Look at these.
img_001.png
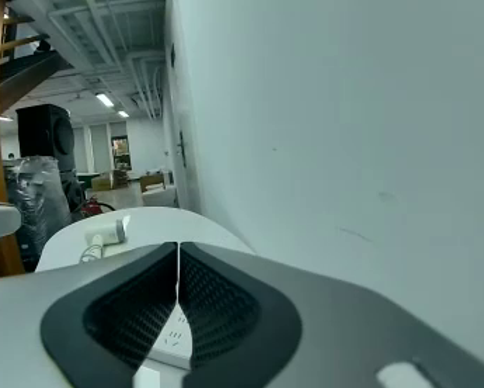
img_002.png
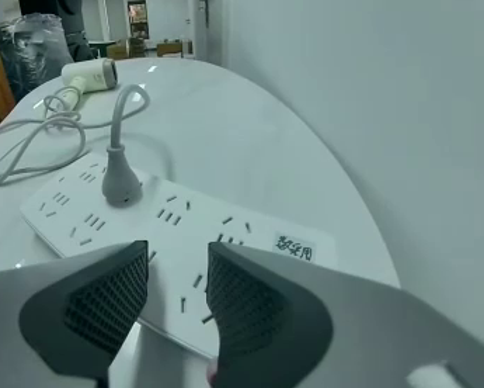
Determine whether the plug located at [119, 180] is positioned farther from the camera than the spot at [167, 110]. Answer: no
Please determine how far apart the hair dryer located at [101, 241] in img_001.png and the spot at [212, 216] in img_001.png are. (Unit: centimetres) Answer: 50.8 cm
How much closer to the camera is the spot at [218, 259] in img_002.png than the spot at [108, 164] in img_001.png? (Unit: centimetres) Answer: 359.5 cm
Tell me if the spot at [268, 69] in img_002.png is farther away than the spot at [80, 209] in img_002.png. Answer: yes
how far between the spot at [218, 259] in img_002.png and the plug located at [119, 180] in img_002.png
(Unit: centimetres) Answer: 8.3 cm
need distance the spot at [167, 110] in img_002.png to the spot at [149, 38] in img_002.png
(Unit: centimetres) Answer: 461.6 cm
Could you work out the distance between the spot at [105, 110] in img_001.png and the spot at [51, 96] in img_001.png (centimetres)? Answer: 109.4 cm
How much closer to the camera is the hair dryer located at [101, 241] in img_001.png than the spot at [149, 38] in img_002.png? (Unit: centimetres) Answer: 281.0 cm
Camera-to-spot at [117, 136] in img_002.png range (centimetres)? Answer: 11.7 cm
